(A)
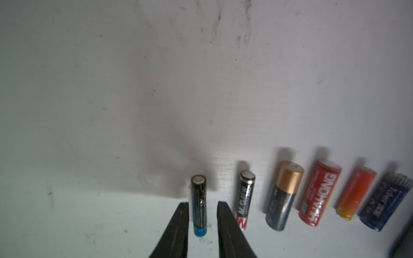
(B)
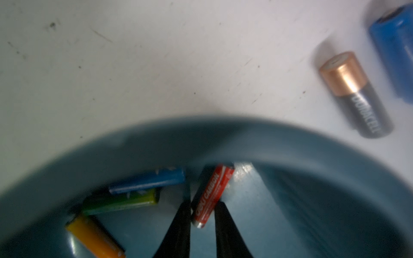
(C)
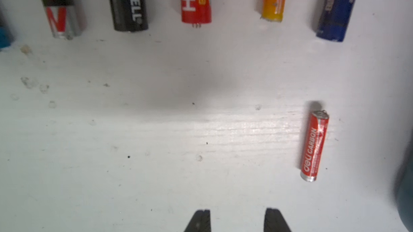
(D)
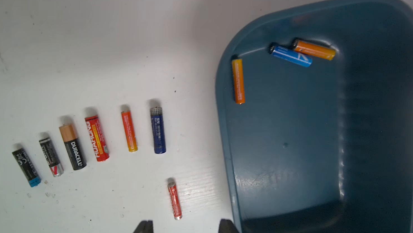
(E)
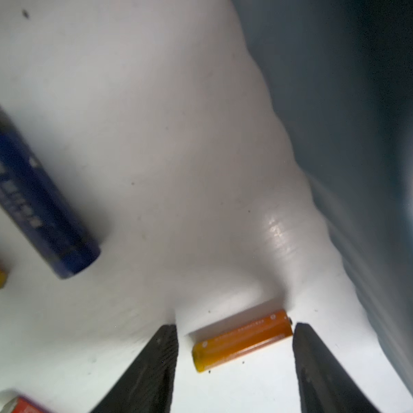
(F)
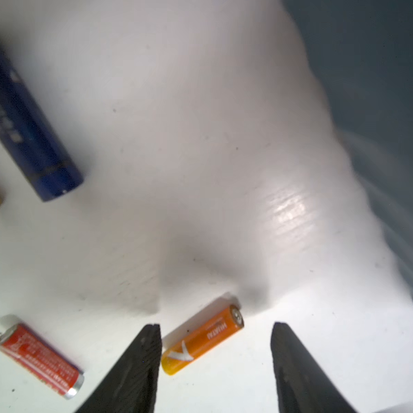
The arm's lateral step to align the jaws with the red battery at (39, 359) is 3.2 inches to the left.
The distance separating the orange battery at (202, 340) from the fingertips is 0.5 inches.
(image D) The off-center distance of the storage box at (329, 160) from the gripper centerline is 6.6 inches to the right.
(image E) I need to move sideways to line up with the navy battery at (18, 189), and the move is 2.2 inches to the left.
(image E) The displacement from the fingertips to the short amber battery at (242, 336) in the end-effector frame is 0.1 inches to the right, 0.2 inches down and 0.1 inches forward.
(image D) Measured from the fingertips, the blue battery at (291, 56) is 7.1 inches away.
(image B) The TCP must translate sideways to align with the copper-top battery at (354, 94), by 3.0 inches to the right.
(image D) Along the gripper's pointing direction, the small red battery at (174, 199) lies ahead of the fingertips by 3.8 inches.
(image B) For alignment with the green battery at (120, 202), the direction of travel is left.
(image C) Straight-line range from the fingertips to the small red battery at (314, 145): 2.4 inches.
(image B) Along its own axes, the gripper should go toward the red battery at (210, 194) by 0.1 inches to the right and 0.6 inches up.
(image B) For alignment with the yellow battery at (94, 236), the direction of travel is left.
